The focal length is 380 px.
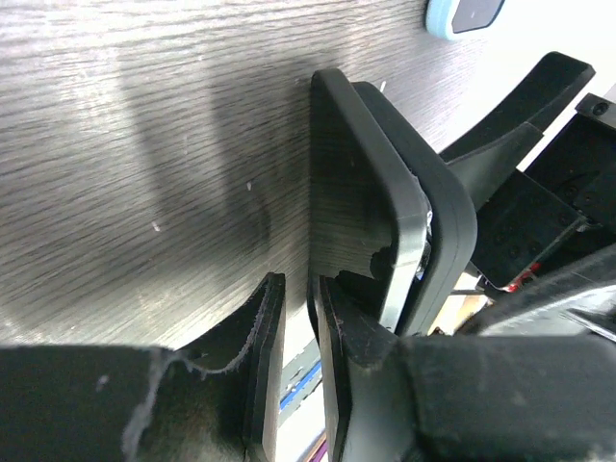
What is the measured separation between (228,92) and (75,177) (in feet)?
0.138

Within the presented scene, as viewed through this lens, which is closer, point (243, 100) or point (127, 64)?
point (127, 64)

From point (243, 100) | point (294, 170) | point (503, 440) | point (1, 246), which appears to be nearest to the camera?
point (503, 440)

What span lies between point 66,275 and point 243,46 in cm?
7.0

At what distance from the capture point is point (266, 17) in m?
0.094

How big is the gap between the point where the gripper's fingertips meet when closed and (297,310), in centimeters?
8.3

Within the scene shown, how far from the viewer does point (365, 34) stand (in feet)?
0.433

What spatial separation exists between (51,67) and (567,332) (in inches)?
6.27

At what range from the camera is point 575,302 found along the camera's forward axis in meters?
0.115

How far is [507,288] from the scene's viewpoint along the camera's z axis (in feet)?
0.594

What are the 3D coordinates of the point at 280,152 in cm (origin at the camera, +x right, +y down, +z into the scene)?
(-1.0, -2.7, 12.9)

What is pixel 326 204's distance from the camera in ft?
0.446

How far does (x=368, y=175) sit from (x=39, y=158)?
71 mm

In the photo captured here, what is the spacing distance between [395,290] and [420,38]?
0.408 ft

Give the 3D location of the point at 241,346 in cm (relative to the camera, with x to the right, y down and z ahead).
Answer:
(-1.3, 2.2, 7.4)

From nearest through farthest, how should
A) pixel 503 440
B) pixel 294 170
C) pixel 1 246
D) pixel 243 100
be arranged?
1. pixel 503 440
2. pixel 1 246
3. pixel 243 100
4. pixel 294 170

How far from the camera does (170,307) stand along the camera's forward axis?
0.126 meters

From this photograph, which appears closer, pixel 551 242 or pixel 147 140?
pixel 147 140

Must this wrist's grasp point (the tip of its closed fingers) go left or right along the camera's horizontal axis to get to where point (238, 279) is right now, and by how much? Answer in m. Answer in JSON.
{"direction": "left", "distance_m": 0.025}

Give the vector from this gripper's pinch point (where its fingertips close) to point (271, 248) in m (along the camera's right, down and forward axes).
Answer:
(-0.012, -0.012, 0.011)

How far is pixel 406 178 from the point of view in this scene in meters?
0.092

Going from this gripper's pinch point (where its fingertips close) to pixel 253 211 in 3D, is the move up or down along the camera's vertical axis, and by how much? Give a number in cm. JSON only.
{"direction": "up", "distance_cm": 2.6}

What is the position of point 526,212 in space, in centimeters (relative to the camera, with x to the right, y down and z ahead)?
(10.3, -1.0, 17.8)

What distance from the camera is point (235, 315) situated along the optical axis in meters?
0.096

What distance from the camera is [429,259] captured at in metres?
0.102

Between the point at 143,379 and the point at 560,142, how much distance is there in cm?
21.1

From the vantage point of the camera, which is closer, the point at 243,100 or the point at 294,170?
the point at 243,100
